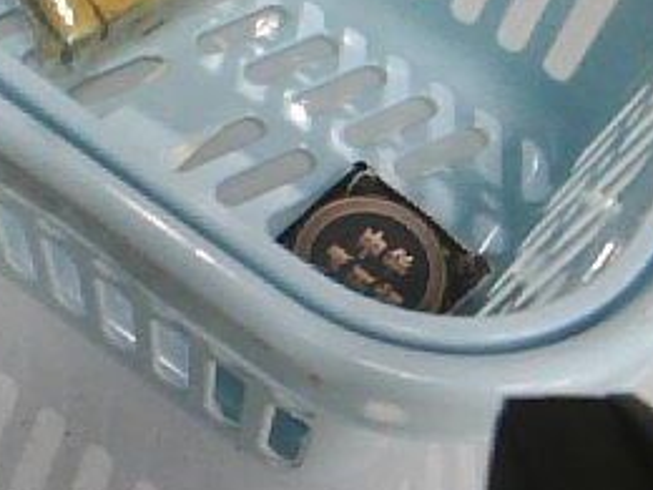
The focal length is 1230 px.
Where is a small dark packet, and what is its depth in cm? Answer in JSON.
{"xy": [362, 234], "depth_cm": 39.2}
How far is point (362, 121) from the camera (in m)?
0.446
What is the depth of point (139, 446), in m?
0.390
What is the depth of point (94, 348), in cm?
40.4
